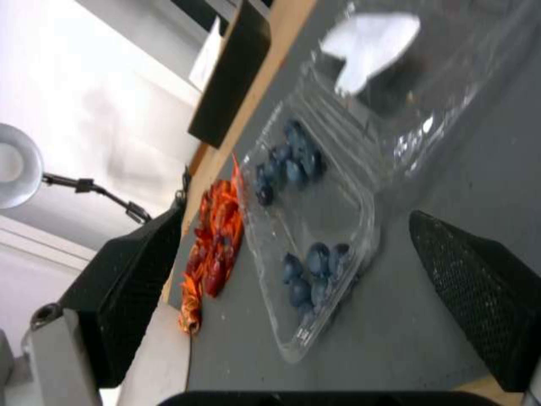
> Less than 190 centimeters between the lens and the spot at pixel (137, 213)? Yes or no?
yes
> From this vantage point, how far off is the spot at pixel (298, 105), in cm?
approx. 34.0 centimeters
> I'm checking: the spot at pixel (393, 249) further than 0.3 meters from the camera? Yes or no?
no
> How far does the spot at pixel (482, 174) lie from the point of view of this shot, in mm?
approx. 138 millimeters
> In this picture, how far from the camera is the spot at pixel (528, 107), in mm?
approx. 129 millimeters
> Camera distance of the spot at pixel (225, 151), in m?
approx. 0.601 meters
